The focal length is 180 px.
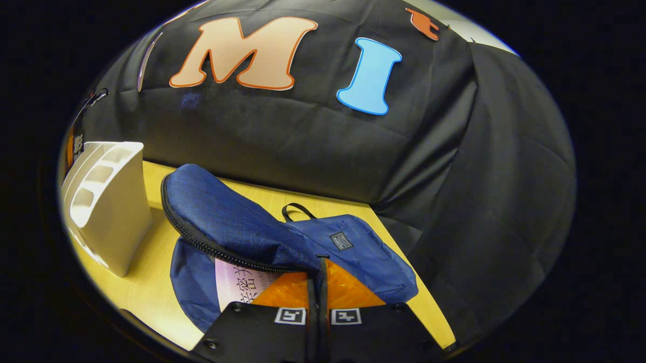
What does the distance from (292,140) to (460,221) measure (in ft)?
2.43

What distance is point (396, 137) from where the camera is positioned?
49.8cm

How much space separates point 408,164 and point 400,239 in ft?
1.25

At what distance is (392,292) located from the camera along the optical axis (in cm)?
19.9

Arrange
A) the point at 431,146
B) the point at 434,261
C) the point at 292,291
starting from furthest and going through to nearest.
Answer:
1. the point at 434,261
2. the point at 431,146
3. the point at 292,291

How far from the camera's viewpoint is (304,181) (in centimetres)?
52.6

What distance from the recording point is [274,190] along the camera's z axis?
1.730 feet

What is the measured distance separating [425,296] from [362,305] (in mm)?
340

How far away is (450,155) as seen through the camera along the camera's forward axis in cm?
56.6

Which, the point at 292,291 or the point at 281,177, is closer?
the point at 292,291

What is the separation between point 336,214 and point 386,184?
0.22 meters

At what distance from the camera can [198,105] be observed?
0.34m

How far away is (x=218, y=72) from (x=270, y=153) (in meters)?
0.32

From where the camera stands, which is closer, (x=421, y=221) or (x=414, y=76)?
(x=414, y=76)

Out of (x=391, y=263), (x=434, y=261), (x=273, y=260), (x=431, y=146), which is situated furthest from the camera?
(x=434, y=261)

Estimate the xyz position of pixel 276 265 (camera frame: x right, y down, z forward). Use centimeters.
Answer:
(-3.3, 6.7, 10.6)

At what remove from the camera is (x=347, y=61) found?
368 millimetres

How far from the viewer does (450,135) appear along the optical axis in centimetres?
51.9

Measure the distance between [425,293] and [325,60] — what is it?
0.70m

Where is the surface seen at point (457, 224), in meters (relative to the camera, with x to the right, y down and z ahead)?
(0.578, 0.200, 0.556)

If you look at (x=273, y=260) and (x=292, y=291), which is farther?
(x=273, y=260)

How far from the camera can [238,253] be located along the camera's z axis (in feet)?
0.31

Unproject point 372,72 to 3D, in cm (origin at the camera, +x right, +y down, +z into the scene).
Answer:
(14.4, -35.8, 39.4)
